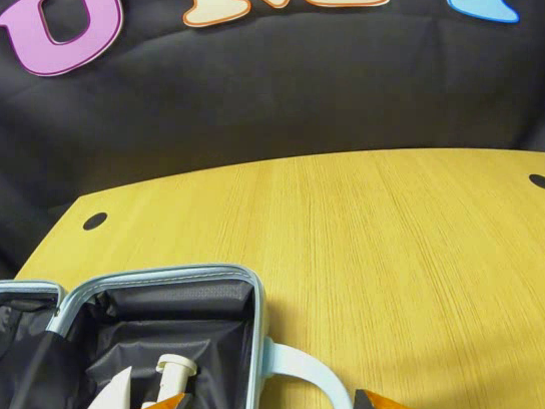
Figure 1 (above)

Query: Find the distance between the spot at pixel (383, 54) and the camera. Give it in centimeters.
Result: 51.8 centimeters
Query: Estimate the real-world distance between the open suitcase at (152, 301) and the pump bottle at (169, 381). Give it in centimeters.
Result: 10.0 centimeters
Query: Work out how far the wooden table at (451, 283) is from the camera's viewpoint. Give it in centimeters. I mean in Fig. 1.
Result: 31.2 centimeters
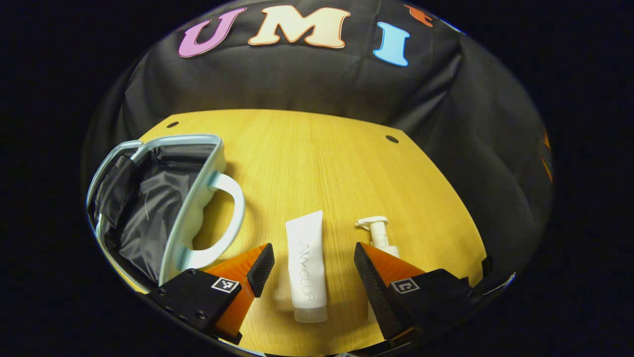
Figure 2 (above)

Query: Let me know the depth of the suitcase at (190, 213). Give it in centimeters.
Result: 14.0 centimeters
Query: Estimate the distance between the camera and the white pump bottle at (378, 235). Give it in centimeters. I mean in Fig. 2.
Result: 19.4 centimeters
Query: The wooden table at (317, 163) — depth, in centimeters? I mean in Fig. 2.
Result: 33.7 centimeters
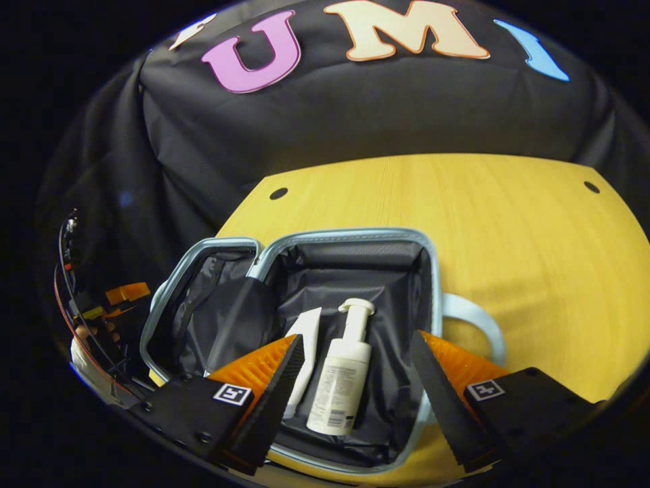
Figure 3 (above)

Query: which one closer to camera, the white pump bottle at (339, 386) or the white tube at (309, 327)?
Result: the white pump bottle
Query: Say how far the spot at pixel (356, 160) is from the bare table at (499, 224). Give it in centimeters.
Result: 44.8 centimeters
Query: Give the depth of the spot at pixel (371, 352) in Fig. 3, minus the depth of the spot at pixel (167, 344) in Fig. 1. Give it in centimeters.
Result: -7.2 centimeters
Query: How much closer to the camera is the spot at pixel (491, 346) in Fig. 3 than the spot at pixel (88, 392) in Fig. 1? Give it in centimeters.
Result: 6.9 centimeters
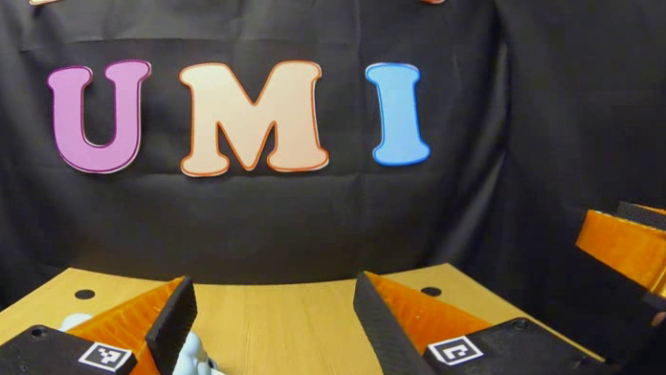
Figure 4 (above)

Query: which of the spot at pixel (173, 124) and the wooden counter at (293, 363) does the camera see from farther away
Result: the spot at pixel (173, 124)
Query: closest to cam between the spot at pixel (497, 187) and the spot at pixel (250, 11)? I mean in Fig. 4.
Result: the spot at pixel (250, 11)
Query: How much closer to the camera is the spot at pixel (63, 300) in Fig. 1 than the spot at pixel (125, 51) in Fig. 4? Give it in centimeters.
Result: 26.9 centimeters
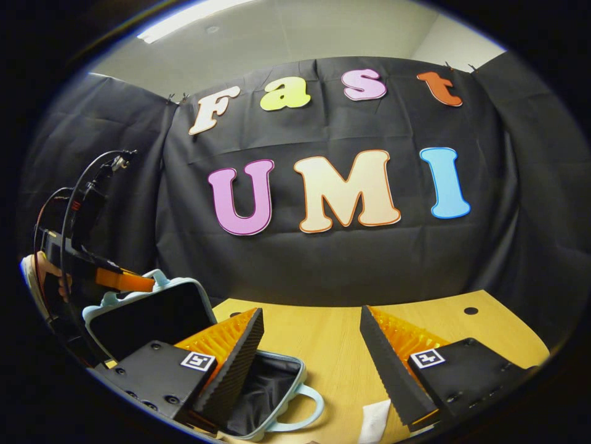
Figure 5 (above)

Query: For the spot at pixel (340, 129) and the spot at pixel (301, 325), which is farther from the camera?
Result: the spot at pixel (340, 129)
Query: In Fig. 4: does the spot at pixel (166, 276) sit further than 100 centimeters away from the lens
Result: no
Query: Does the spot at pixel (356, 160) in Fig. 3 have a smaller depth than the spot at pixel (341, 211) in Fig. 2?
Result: no
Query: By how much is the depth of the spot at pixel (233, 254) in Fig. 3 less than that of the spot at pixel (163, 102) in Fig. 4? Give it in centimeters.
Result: 22.6 centimeters
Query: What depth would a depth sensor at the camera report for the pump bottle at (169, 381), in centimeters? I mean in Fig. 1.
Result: 23.1 centimeters
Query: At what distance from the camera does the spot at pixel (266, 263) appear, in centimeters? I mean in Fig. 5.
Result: 77.5 centimeters
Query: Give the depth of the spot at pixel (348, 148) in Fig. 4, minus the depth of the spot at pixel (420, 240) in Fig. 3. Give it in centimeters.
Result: 51.2 centimeters
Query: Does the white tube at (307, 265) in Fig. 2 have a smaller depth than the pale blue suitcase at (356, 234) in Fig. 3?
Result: yes
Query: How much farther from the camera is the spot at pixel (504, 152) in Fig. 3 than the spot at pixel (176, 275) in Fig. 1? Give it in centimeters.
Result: 10.6 centimeters
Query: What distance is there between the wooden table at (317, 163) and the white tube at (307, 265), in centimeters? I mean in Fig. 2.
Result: 23.5 centimeters
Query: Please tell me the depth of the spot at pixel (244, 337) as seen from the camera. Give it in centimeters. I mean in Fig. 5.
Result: 10.1 centimeters
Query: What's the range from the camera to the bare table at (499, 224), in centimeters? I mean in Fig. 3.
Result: 27.9 centimeters
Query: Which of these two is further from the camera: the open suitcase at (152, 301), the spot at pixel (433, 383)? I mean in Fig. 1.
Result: the open suitcase at (152, 301)
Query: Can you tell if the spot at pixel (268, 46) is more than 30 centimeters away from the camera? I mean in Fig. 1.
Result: yes
